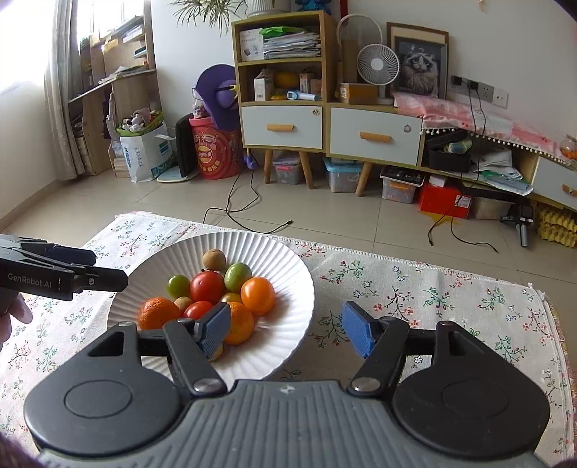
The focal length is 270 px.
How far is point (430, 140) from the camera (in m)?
0.842
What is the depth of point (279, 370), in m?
0.221
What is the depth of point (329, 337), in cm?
24.7
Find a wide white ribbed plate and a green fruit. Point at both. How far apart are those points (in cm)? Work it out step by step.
Wide white ribbed plate: pixel (279, 332), depth ≈ 21.5 cm
Green fruit: pixel (237, 273), depth ≈ 26.2 cm
Gap across the image ≈ 6.1 cm
Depth gap = 26.2 − 21.5 = 4.7 cm
Distance = √(gap across the image² + depth gap²) = √(6.1² + 4.7²) = 7.7 cm
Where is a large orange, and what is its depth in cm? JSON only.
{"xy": [241, 317], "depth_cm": 21.2}
